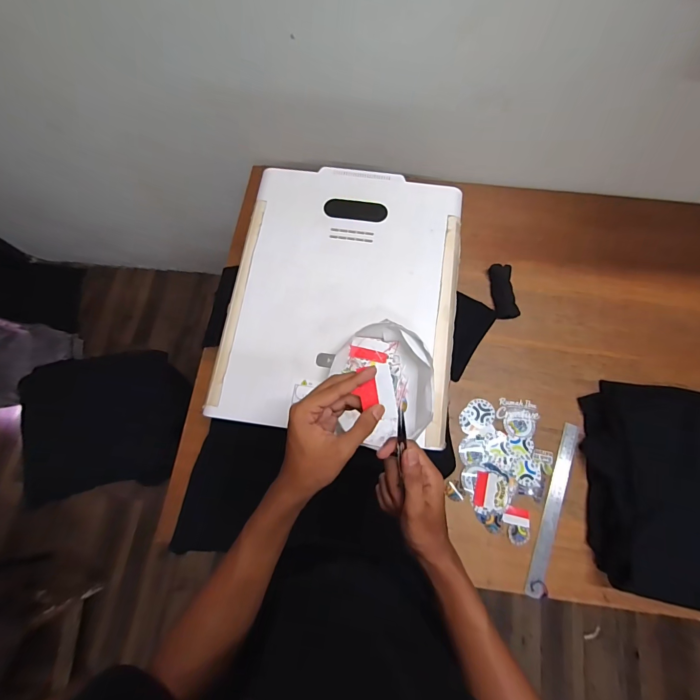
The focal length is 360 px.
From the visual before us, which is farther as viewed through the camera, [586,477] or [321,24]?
[321,24]

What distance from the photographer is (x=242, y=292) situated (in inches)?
25.94

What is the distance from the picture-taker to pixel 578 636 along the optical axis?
4.312 feet

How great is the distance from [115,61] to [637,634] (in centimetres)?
287.2

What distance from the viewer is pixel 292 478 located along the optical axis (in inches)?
14.56

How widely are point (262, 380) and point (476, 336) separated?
1.543 ft

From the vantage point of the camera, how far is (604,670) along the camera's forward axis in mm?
1287

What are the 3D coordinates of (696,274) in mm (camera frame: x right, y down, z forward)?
(801, -175, 817)

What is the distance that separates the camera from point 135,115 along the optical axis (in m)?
1.477

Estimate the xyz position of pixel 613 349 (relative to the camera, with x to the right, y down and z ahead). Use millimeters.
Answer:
(572, -3, 773)

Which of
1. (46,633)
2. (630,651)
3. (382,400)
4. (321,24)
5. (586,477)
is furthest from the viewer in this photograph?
(630,651)

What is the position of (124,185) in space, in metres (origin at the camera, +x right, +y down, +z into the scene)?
(-1.007, -0.739, 1.595)

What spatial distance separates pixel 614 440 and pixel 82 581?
1788 millimetres

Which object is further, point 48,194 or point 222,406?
point 48,194

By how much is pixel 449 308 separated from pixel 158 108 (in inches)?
64.90

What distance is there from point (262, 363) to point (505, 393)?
50.4cm

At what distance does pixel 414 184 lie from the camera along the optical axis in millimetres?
696

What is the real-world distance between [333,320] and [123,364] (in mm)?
795

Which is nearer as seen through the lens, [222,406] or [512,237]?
[222,406]

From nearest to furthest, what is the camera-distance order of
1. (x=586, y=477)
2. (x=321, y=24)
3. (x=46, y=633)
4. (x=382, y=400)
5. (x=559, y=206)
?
(x=382, y=400) → (x=586, y=477) → (x=559, y=206) → (x=321, y=24) → (x=46, y=633)

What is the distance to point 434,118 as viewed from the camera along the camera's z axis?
961mm

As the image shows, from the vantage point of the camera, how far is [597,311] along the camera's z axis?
0.790 m

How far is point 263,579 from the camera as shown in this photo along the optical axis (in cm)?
38.7
